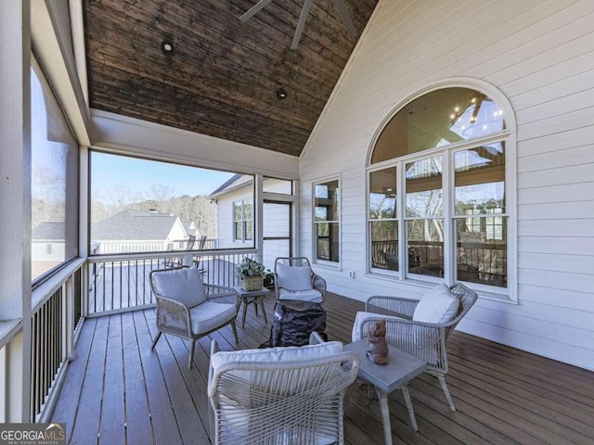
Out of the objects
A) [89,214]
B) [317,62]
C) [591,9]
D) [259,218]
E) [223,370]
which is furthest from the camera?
[259,218]

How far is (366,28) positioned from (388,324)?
5285 millimetres

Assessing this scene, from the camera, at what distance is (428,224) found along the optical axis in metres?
4.01

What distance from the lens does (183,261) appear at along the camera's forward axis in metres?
5.21

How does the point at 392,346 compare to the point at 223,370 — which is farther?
the point at 392,346

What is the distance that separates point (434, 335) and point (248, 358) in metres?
1.62

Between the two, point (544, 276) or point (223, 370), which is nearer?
point (223, 370)

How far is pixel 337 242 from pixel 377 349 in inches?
150

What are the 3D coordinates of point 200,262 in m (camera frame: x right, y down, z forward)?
(-2.34, 0.98, 6.29)

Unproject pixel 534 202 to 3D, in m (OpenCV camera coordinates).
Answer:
(2.65, -0.22, 2.89)

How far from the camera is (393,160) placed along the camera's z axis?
4383 millimetres

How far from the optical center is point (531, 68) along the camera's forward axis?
290 cm

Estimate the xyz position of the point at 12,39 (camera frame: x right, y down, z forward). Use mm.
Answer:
(-1299, -837, 1182)

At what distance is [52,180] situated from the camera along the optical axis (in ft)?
7.84

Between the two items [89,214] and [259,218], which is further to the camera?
[259,218]

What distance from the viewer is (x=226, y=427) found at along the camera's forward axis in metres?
1.17

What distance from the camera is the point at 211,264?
7.21 metres

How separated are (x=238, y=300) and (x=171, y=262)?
2944 mm

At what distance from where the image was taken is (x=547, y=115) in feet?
9.18

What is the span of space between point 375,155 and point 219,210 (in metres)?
3.63

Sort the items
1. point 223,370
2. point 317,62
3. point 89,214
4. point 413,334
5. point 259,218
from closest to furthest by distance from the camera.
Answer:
1. point 223,370
2. point 413,334
3. point 89,214
4. point 317,62
5. point 259,218

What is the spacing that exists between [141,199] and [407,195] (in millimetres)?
4658

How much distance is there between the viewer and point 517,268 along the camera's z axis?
9.86ft
